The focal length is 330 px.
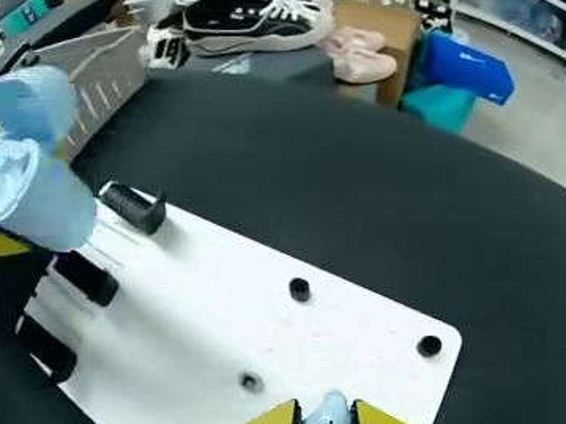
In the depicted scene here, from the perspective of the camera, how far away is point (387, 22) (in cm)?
93.7

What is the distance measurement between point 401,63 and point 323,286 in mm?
929

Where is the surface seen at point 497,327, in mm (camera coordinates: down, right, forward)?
(69, 136, 170)

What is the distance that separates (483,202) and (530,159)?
1.462 m

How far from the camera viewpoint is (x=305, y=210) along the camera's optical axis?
0.235m

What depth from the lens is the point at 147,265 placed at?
8.44 inches

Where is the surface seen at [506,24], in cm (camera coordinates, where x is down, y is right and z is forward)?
(-165.8, 168.5, 194.6)

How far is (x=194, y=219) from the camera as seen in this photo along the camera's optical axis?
0.758 ft

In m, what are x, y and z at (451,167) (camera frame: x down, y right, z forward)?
(-0.041, 0.136, 0.249)

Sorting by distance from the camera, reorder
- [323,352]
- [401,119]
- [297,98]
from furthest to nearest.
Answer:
[297,98]
[401,119]
[323,352]

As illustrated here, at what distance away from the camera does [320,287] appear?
0.191 meters

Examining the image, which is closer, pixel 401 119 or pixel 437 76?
pixel 401 119

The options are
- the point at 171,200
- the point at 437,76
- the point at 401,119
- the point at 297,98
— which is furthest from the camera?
the point at 437,76

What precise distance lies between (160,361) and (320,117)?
237 millimetres

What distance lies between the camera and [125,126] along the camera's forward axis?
0.331 m

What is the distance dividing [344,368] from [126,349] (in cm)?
13.6

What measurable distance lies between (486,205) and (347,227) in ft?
0.374

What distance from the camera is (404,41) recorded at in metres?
0.862

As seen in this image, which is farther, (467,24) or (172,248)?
(467,24)

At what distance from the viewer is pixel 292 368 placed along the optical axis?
6.55 inches

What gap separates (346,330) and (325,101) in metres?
0.220

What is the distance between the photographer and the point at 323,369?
0.164 metres

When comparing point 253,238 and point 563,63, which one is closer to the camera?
point 253,238
